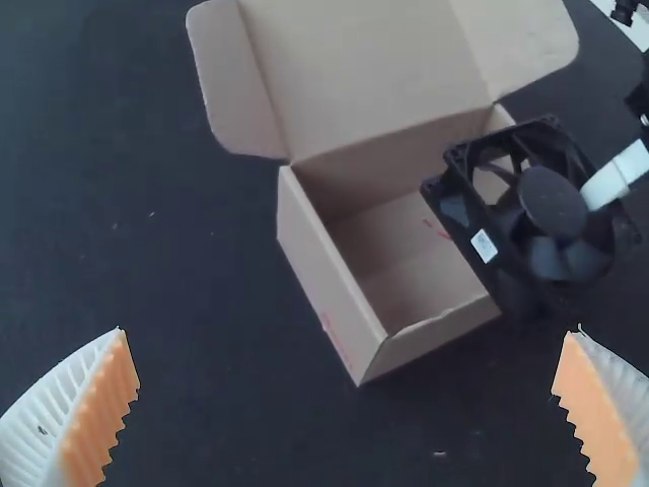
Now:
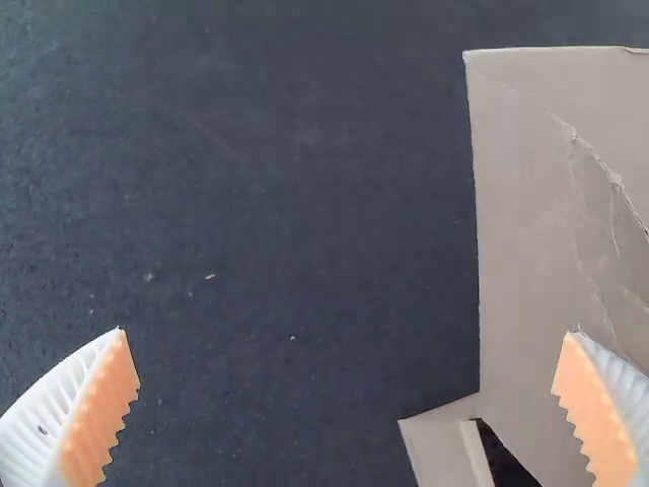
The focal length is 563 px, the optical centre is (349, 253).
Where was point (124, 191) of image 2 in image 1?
[88, 185]
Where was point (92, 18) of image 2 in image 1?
[40, 100]
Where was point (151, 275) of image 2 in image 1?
[115, 224]
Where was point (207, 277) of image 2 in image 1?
[150, 215]
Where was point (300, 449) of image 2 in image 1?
[233, 297]
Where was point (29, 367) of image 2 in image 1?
[45, 305]
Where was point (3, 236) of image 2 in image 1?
[13, 235]
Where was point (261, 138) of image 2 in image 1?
[164, 133]
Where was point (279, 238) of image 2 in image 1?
[189, 182]
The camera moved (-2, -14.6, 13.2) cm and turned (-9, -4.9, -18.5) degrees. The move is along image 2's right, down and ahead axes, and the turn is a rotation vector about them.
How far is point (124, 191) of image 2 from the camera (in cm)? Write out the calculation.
Match in image 1: (88, 185)
Lens distortion: too large to triangulate
Depth by eye: about 27.9 cm
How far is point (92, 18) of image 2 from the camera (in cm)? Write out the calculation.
Match in image 1: (40, 100)
Lens distortion: too large to triangulate
Depth by eye: about 30.8 cm
